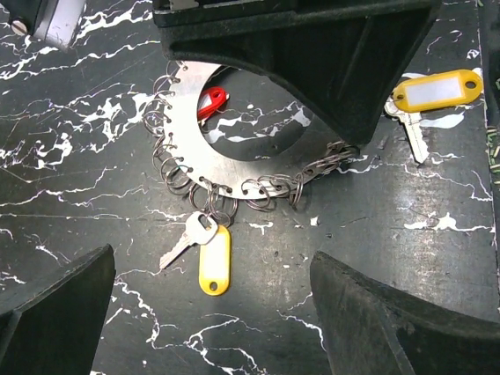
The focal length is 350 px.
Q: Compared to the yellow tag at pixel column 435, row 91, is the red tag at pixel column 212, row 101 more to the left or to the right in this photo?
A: left
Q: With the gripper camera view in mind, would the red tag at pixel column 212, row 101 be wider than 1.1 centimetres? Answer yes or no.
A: yes
